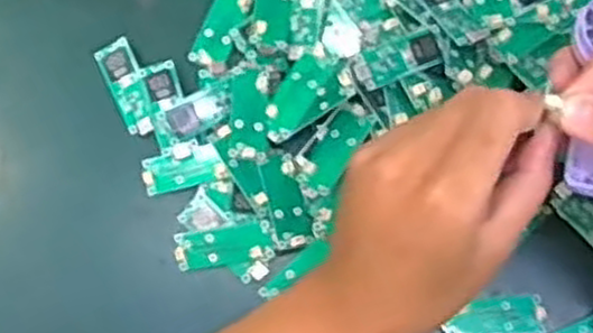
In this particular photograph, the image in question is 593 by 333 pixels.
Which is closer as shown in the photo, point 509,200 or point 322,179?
point 509,200

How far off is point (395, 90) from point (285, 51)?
60mm

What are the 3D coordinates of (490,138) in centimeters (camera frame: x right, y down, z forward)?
(7.0, -1.0, 30.8)

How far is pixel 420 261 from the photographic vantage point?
32.4cm

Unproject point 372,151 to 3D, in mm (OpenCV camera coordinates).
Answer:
(30, -6, 335)

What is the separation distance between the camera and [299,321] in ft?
1.16

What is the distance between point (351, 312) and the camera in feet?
1.13

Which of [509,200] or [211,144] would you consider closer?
[509,200]

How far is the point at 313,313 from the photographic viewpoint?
1.159 ft

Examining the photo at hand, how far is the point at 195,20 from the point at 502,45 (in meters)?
0.16

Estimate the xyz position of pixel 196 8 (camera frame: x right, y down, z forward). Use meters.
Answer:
(-0.054, -0.084, 0.440)

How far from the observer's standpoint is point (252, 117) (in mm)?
414

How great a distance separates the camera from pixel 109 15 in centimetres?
43.9

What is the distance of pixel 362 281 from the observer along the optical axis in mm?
341

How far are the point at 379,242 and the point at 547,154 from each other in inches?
3.00

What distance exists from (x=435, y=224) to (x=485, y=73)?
0.14m

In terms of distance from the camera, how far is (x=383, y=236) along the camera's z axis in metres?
0.33

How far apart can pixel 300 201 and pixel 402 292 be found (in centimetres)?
9.3

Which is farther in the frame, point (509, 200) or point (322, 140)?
point (322, 140)

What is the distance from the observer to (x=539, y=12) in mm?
427

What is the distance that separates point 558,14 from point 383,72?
0.306 feet
